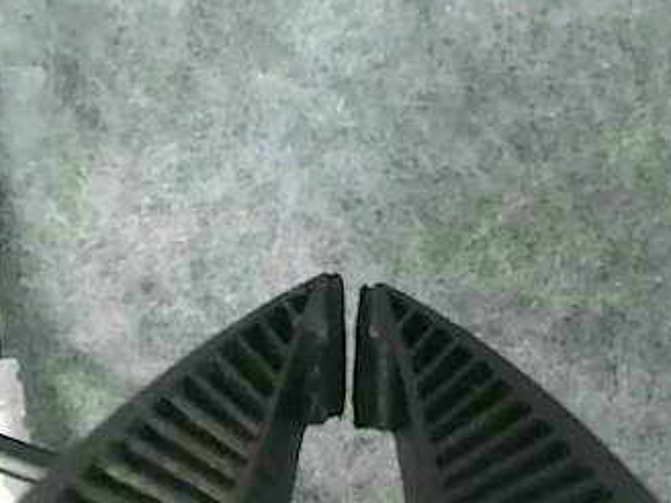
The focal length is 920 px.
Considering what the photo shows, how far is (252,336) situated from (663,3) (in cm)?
8.0

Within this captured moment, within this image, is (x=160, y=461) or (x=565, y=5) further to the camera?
(x=565, y=5)

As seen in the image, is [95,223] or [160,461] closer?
[160,461]

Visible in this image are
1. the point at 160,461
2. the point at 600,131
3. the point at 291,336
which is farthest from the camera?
the point at 600,131

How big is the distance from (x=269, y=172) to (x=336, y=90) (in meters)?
0.02

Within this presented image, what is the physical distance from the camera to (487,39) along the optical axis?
14.1 centimetres

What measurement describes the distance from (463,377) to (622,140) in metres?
0.05

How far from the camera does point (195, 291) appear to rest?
0.506 ft

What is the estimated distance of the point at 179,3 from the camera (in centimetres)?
15.0

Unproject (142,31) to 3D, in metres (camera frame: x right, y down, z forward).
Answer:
(-0.032, -0.036, 0.152)

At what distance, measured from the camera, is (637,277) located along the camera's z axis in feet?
0.46

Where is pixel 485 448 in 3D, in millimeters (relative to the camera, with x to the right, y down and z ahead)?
(16, 20, 97)

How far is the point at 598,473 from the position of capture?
0.303 ft

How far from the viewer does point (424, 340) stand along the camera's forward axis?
11.7 cm

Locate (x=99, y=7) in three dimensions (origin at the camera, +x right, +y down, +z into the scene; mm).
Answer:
(-39, -40, 153)

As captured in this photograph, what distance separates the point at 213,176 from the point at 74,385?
42mm

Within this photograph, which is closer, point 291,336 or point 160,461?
point 160,461

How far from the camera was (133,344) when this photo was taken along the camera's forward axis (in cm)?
15.7

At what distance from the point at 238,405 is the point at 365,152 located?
0.177ft

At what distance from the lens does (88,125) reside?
0.15m

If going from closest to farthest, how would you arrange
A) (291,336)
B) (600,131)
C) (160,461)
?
(160,461) < (291,336) < (600,131)

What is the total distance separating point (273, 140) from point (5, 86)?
46 mm

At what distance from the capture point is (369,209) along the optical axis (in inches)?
5.81
